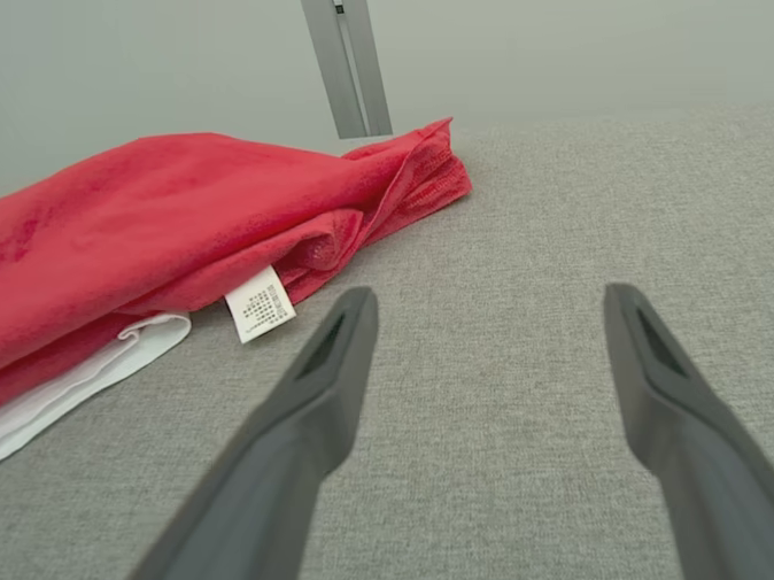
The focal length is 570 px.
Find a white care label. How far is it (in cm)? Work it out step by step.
Location: (257, 301)
Edges: (234, 316), (284, 291)
Size in pixels = √((284 − 234)² + (316 − 291)²) = 56 px
True size ≈ 2.5 cm
Depth = focal length × true size / size in pixels = 570 × 2.5 / 56 = 25.4 cm
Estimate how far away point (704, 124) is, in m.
0.42
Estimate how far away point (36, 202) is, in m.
0.28
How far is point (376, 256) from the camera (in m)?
0.30
